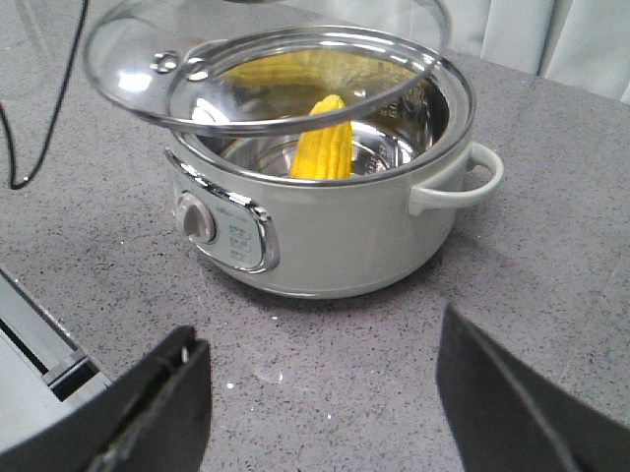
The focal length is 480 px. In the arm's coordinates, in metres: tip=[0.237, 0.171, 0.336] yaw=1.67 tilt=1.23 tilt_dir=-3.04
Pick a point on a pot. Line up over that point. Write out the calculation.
Pot: at (335, 236)
Where the gripper would land: below the image
Error right in the image ≈ 0.009 m
Error up in the image ≈ 0.173 m
Image right, in the arm's axes = (cos(yaw), sin(yaw)) = (cos(1.67), sin(1.67)) = (-0.099, 0.995)
Image up, in the arm's axes = (-sin(yaw), cos(yaw)) = (-0.995, -0.099)
Move = error right · image right + error up · image up = 0.009 · (-0.099, 0.995) + 0.173 · (-0.995, -0.099) = (-0.173, -0.008) m
Target = tip + move = (0.237, 0.171) + (-0.173, -0.008) = (0.064, 0.163) m
Distance to move = √((-0.173)² + (-0.008)²) = 0.173 m
Already lined up (within 0.02 m)? 0.173 ≥ 0.02, so no
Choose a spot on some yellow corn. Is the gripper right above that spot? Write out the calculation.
Yellow corn: at (323, 148)
Where the gripper would land: below the image
Error right in the image ≈ 0.003 m
Error up in the image ≈ 0.270 m
Image right, in the arm's axes = (cos(yaw), sin(yaw)) = (cos(1.67), sin(1.67)) = (-0.099, 0.995)
Image up, in the arm's axes = (-sin(yaw), cos(yaw)) = (-0.995, -0.099)
Move = error right · image right + error up · image up = 0.003 · (-0.099, 0.995) + 0.270 · (-0.995, -0.099) = (-0.269, -0.024) m
Target = tip + move = (0.237, 0.171) + (-0.269, -0.024) = (-0.032, 0.147) m
Distance to move = √((-0.269)² + (-0.024)²) = 0.270 m
Lined up (within 0.02 m)? 0.270 ≥ 0.02, so no
